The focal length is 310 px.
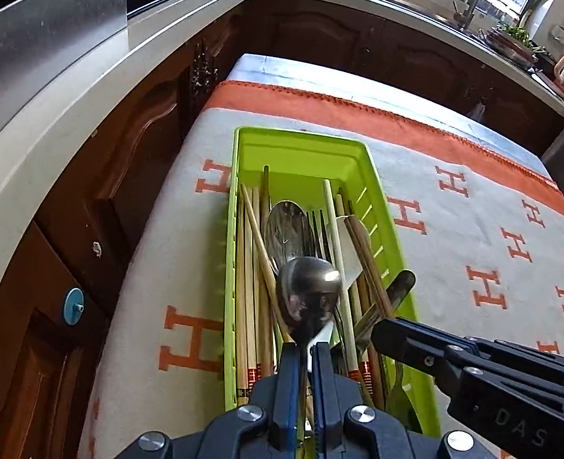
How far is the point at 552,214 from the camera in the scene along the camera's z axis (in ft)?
1.256

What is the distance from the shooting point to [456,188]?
34.0 centimetres

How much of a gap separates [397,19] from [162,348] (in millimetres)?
907

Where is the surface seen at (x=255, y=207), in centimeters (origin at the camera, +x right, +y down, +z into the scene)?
(-2.1, -1.8, 25.0)

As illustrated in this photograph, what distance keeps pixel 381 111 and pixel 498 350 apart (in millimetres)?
367

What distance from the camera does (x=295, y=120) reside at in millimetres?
353

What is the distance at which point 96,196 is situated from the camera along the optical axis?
0.278 metres

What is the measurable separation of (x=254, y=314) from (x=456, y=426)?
6.81 inches

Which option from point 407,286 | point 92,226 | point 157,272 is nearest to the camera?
point 407,286

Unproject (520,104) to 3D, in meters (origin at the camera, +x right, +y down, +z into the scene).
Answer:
(0.773, -0.455, 0.758)

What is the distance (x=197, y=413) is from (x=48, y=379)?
0.168 metres

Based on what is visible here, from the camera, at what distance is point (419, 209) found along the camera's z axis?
300mm

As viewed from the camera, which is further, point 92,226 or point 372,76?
point 372,76

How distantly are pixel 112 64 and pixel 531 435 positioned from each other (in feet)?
1.096

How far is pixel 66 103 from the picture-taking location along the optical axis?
0.171m

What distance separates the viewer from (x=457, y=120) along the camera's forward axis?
1.596 ft

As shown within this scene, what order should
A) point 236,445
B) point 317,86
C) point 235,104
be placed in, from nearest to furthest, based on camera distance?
point 236,445 → point 235,104 → point 317,86

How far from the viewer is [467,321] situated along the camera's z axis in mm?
229

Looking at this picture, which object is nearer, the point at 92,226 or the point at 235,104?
the point at 92,226

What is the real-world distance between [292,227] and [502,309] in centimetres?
22.1

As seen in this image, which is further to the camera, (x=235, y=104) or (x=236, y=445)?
(x=235, y=104)

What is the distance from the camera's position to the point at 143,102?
0.327 meters

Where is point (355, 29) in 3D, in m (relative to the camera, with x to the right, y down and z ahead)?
(0.191, -0.562, 0.725)
